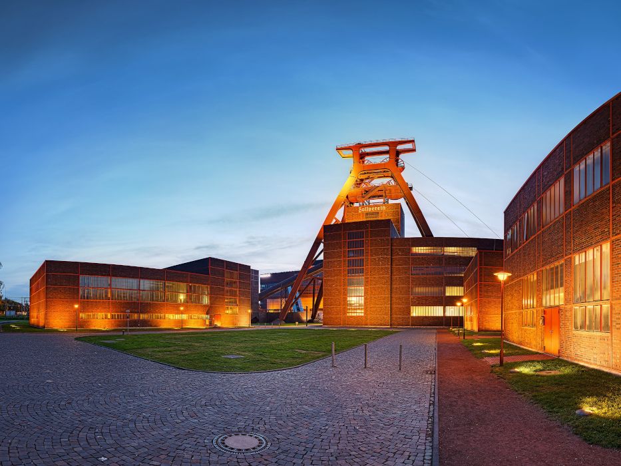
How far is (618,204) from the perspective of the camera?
15.7 m

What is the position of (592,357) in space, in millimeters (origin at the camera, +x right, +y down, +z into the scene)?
(11629, 5127, 17516)

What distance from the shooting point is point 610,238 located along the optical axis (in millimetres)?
16156

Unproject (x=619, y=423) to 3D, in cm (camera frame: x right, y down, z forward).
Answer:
(638, 394, 876)

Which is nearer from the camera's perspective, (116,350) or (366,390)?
(366,390)

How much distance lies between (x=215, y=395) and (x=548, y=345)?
19.6 meters

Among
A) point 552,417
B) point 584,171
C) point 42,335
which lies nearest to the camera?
point 552,417

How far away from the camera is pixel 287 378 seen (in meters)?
15.4

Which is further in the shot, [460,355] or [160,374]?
[460,355]

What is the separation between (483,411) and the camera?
10719 millimetres

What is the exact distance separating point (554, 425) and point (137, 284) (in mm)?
73924

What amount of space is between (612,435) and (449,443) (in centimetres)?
313

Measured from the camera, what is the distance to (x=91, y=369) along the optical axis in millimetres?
17172

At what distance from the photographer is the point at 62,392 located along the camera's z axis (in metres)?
12.3

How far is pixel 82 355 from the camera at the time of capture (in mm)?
22719

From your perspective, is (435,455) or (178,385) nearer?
(435,455)

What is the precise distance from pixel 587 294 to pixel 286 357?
14.3m

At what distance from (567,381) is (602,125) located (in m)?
10.5

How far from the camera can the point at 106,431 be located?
8.44 meters

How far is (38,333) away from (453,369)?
46.2m

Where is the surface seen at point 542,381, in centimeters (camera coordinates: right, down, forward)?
(786, 501, 1435)

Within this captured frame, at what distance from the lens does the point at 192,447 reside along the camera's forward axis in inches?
299

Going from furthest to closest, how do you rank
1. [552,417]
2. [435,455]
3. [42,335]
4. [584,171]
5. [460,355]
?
[42,335]
[460,355]
[584,171]
[552,417]
[435,455]
